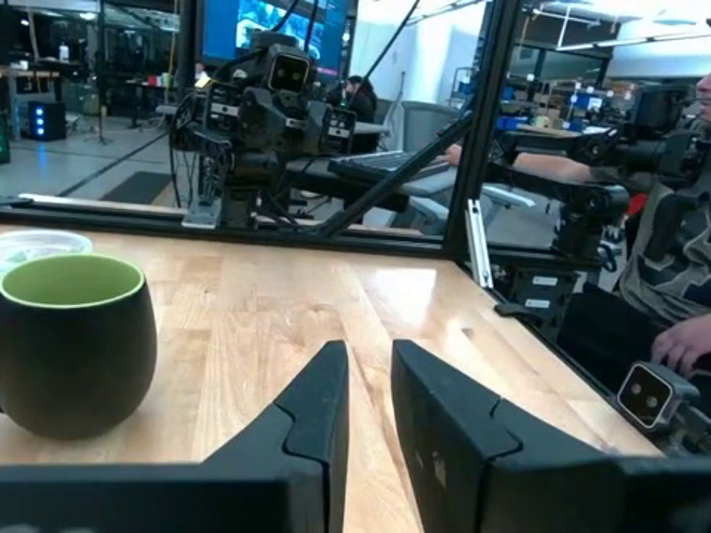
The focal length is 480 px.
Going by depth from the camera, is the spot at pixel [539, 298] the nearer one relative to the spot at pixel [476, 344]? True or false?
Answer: false
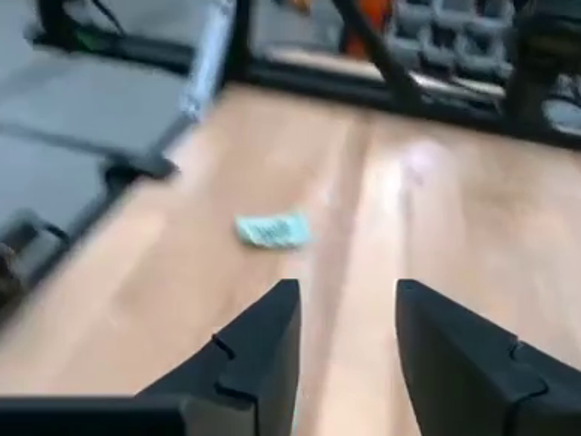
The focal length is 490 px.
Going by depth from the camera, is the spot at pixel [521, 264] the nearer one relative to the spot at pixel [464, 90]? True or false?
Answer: true
